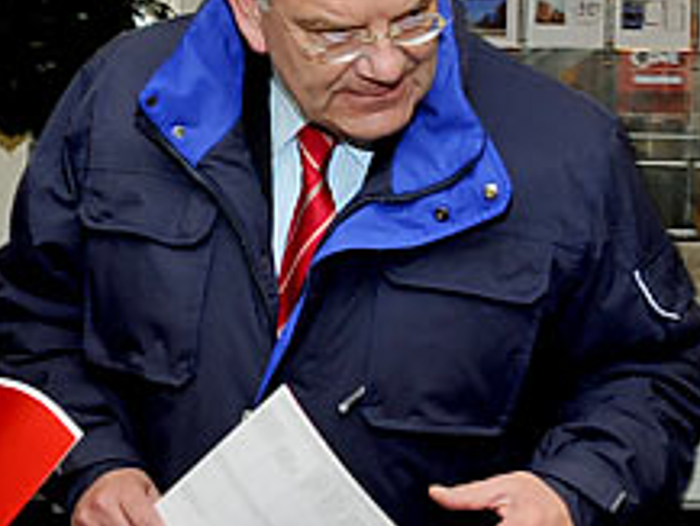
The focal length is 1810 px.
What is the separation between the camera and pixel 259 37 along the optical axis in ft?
6.56

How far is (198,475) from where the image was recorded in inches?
71.3

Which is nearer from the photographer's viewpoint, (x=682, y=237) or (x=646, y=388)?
(x=646, y=388)

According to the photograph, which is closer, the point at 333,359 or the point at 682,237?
the point at 333,359

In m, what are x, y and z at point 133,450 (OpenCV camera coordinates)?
(-0.25, 0.21, 2.05)

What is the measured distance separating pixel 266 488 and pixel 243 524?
56mm

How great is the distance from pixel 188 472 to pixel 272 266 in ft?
0.80

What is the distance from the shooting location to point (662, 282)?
209cm

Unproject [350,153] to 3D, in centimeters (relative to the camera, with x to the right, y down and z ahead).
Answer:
(0, -12, 206)

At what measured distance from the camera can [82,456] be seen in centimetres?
200

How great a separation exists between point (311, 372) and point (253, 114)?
319mm

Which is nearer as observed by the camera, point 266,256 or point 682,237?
point 266,256

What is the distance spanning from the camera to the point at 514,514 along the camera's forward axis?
1.84m

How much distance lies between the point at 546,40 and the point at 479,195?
13.4 feet

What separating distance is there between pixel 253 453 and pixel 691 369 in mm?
601

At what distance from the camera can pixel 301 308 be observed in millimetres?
1927

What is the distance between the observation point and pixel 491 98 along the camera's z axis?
80.7 inches

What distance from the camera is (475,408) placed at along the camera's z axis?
1983 millimetres

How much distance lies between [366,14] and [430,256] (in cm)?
28

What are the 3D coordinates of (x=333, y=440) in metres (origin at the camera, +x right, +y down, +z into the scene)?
(-0.02, 0.19, 1.96)

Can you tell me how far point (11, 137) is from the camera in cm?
436
